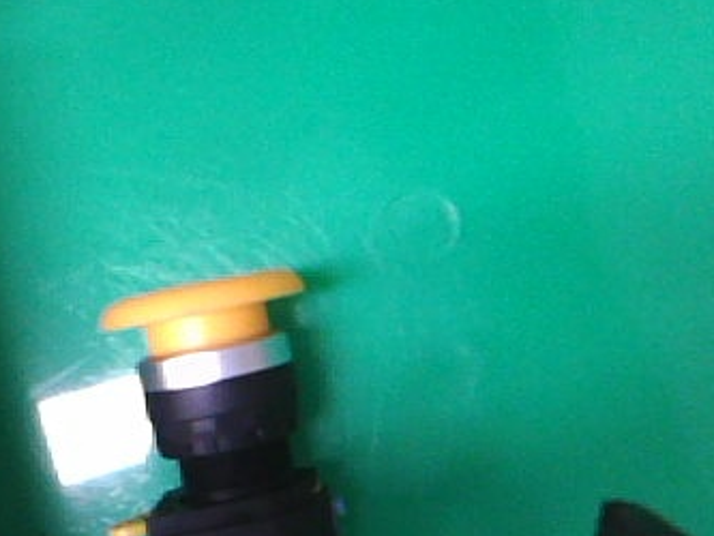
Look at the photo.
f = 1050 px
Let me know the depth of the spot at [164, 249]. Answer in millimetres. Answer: roughly 220 mm
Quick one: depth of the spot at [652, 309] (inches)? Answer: roughly 8.8 in
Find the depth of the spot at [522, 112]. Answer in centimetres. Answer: roughly 22.7 cm
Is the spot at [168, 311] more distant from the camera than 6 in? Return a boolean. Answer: true
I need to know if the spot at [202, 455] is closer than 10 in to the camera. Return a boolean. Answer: true
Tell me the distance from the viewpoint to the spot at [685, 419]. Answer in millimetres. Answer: roughly 221 mm
